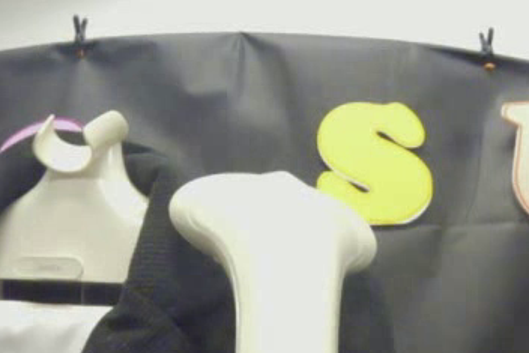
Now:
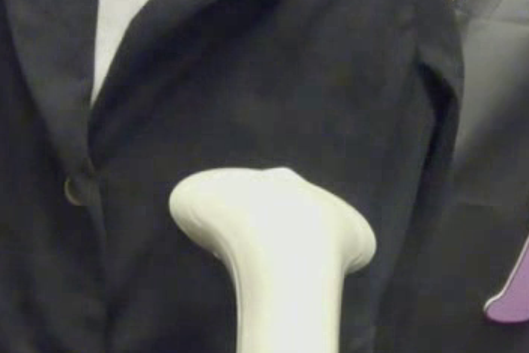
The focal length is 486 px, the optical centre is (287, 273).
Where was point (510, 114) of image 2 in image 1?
[499, 337]
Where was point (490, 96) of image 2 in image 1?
[477, 323]
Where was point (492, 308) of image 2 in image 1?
out of view
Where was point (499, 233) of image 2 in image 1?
out of view
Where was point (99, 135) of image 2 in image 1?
out of view
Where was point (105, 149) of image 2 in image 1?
out of view
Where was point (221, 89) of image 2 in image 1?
out of view
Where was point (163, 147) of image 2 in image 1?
out of view
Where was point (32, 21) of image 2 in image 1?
out of view
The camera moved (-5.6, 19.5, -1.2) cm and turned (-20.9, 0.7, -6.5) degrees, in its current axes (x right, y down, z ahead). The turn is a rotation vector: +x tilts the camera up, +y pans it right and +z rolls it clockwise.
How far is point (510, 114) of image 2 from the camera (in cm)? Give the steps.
Match in image 1: (499, 337)
Lens distortion: too large to triangulate
Depth by eye ≈ 73.7 cm
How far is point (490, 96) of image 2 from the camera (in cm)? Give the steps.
Match in image 1: (477, 323)
Lens distortion: too large to triangulate
Depth by eye ≈ 72.8 cm
